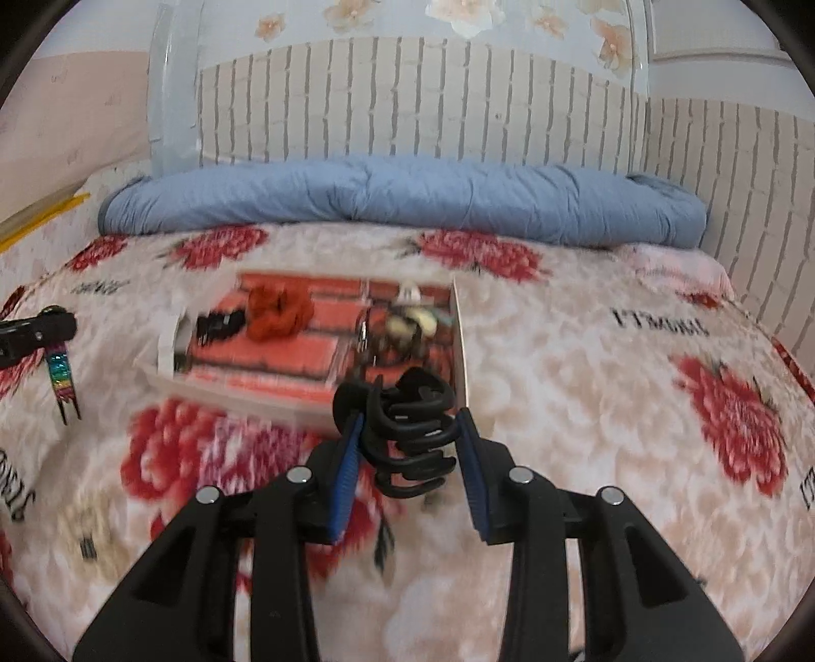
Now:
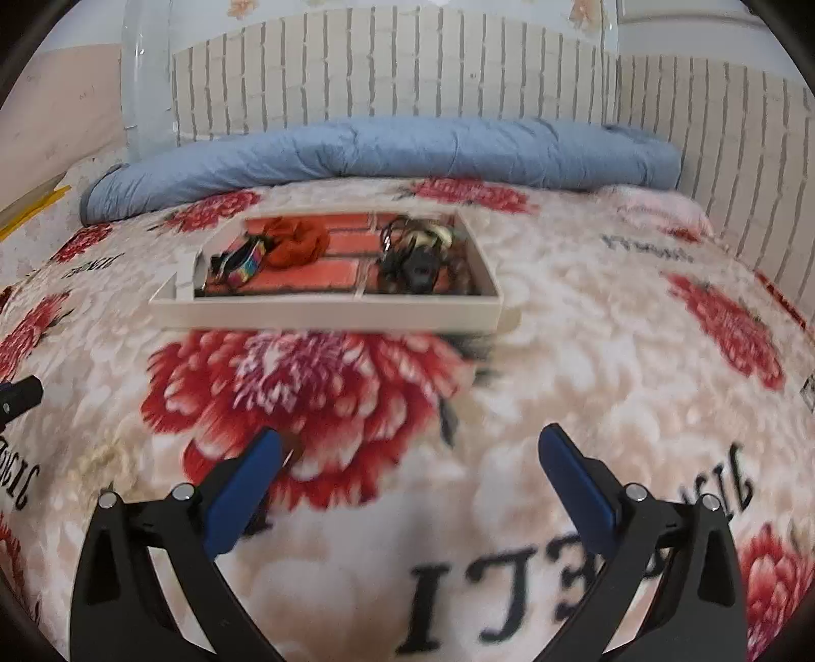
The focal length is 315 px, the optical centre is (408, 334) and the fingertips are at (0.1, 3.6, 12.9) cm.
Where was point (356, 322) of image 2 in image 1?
[317, 420]
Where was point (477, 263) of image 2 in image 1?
[458, 357]
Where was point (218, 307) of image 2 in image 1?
[190, 388]
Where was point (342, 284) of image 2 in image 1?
[315, 368]
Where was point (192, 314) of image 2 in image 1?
[169, 386]
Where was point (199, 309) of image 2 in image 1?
[174, 386]
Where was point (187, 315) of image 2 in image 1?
[165, 385]
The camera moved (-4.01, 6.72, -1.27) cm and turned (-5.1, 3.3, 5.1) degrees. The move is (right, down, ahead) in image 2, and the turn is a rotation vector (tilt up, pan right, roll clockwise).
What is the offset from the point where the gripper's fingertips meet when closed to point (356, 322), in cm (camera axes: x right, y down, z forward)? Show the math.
In image 1: (317, 420)
Lens distortion: too large to triangulate
Depth by eye: about 25.0 cm
Right of the camera = (x - centre x) * depth / focal length = (356 - 408) * 25.0 / 315 = -4.1 cm
Down from the camera = (y - centre y) * depth / focal length = (322 - 334) * 25.0 / 315 = -1.0 cm
Offset = (right, down, depth) - fingertips = (-4.1, -1.0, 25.0) - (0.1, 3.6, 12.9) = (-4.2, -4.6, 12.1) cm
Would the fingertips close on that exact spot? no
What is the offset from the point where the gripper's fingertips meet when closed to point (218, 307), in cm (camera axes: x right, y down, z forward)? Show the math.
In image 1: (190, 388)
Lens distortion: too large to triangulate
Depth by eye: about 23.4 cm
Right of the camera: about -16.3 cm
Down from the camera: about -2.3 cm
Offset = (right, down, depth) - fingertips = (-16.3, -2.3, 23.4) - (0.1, 3.6, 12.9) = (-16.4, -5.9, 10.5) cm
Would the fingertips close on that exact spot? no
